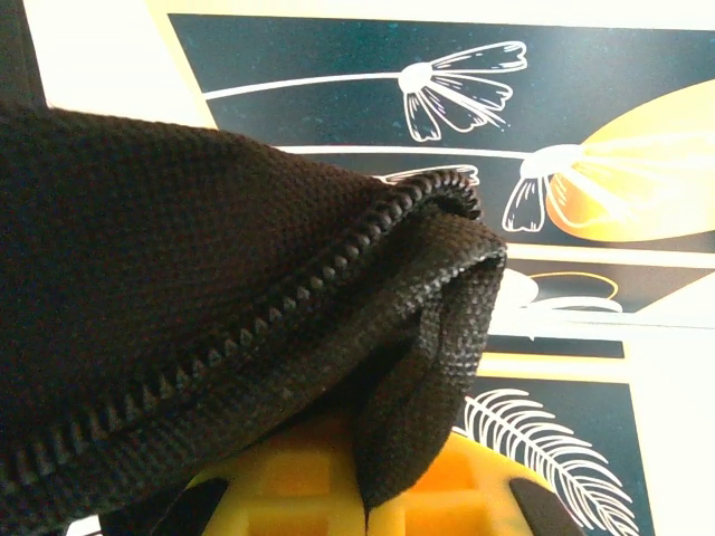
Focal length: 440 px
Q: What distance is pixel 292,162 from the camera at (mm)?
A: Somewhere near 66mm.
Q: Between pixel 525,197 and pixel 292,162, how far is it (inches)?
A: Somewhere around 17.3in.
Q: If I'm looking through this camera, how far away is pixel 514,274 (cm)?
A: That's 64.9cm.
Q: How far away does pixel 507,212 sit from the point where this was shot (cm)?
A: Pixel 507,212 sits about 48.9cm away.
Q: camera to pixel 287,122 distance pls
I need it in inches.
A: Somewhere near 14.7in.
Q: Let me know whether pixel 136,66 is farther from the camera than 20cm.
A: yes
